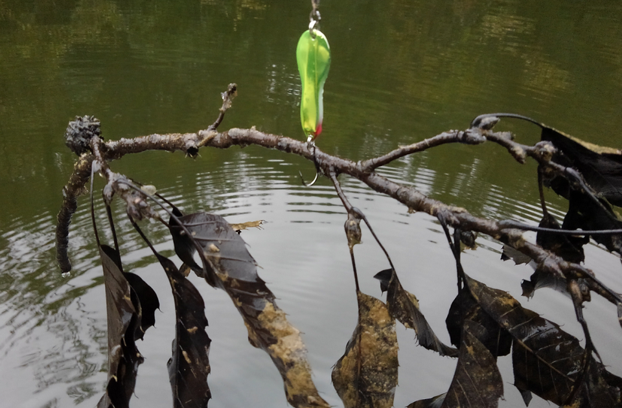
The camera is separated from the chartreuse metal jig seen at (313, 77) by 182 millimetres.
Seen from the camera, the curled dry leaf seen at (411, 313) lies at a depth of 181 millimetres.
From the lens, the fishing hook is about 186 millimetres away.
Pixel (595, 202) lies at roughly 176 millimetres from the camera.
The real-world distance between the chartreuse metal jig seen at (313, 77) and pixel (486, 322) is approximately 97 millimetres.
